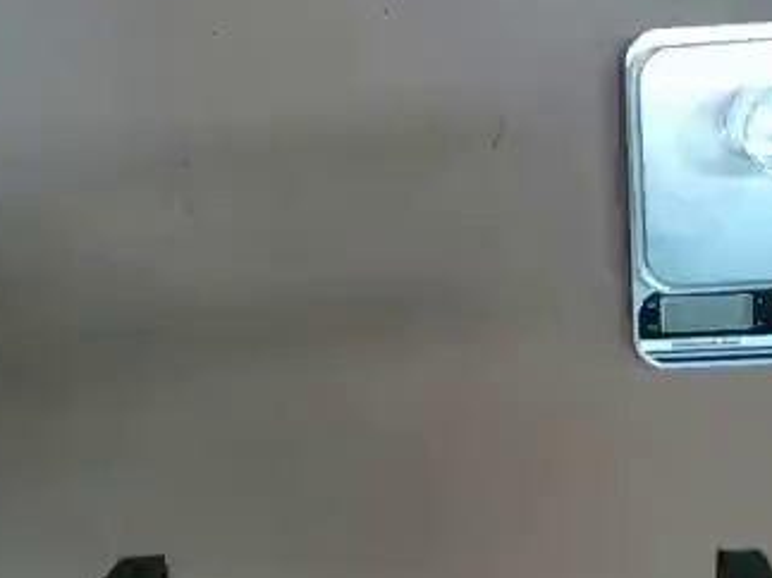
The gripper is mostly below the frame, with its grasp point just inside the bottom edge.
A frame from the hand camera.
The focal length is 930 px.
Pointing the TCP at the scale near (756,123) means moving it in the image up.
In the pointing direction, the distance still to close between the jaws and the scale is thirty-seven centimetres.
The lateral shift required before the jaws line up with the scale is fifteen centimetres right.
